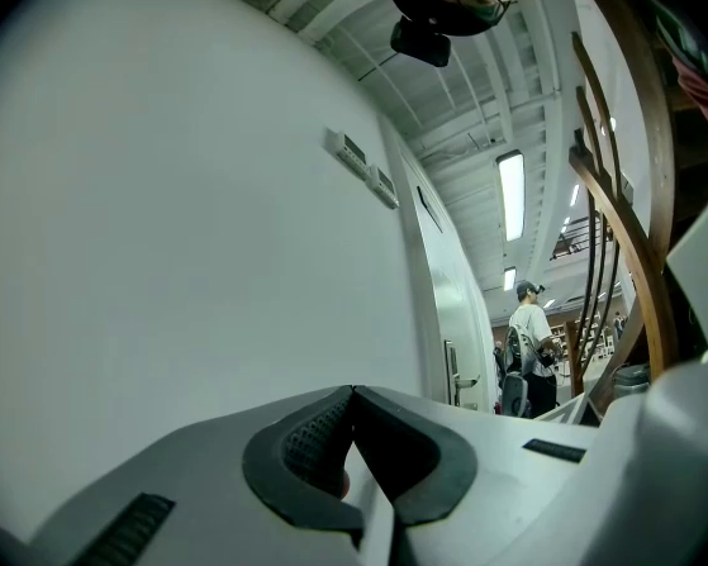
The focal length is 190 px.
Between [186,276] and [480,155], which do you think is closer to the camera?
[186,276]

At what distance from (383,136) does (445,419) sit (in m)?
0.908

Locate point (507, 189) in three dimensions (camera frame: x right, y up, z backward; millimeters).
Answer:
(1329, 837, -1326)

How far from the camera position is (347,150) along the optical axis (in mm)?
328

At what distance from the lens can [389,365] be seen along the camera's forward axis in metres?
0.262

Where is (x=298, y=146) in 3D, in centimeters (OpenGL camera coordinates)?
(-8.0, 19.9, -24.0)

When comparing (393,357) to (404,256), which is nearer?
(393,357)

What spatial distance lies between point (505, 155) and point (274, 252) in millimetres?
1813

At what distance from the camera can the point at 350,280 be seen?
9.67 inches

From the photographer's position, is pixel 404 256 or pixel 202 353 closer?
pixel 202 353

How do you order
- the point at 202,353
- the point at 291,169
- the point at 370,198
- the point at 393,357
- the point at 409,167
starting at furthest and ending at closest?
the point at 409,167, the point at 370,198, the point at 393,357, the point at 291,169, the point at 202,353

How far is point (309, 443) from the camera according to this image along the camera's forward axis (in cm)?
6.5

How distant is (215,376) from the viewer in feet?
0.336

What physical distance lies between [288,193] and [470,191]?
2.329 m

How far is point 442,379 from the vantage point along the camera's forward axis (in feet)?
1.144

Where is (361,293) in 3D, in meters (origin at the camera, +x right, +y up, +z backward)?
(0.010, -0.014, -0.257)

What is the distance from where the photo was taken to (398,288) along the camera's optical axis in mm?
353

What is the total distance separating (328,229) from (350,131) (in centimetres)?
36.1

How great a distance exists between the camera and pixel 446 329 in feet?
1.918

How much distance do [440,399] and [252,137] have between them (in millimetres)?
528

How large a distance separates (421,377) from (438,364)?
0.203 feet

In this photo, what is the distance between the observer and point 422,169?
1156 millimetres

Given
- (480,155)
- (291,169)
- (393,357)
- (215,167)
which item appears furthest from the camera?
(480,155)
